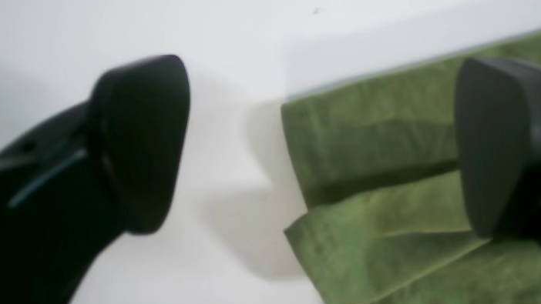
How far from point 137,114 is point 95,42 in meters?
0.191

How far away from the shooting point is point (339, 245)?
6.43 inches

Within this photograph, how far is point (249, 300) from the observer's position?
242 mm

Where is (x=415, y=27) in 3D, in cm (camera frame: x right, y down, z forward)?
(7.0, -6.0, 19.0)

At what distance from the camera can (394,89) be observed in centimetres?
17.4

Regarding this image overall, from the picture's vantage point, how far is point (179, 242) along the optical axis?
0.253 meters

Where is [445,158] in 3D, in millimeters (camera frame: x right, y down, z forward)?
(73, 3, 167)

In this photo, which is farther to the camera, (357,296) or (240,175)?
(240,175)

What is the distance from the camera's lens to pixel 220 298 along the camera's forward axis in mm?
248

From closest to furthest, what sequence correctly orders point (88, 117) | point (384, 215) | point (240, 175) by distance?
1. point (88, 117)
2. point (384, 215)
3. point (240, 175)

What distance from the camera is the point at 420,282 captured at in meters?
0.173

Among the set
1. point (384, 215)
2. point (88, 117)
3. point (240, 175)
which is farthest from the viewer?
point (240, 175)

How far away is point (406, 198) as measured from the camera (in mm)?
161

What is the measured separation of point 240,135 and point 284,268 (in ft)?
0.248

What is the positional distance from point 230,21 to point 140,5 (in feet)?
0.186

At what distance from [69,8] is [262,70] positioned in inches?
5.02

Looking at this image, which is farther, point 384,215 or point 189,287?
point 189,287

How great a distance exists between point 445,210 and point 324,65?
0.309 ft

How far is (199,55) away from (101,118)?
163 millimetres

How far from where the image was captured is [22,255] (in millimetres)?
71

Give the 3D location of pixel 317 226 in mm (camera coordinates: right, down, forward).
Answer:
(19, 28, 162)

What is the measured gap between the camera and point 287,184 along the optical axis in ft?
0.745

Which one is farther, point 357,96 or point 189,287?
point 189,287
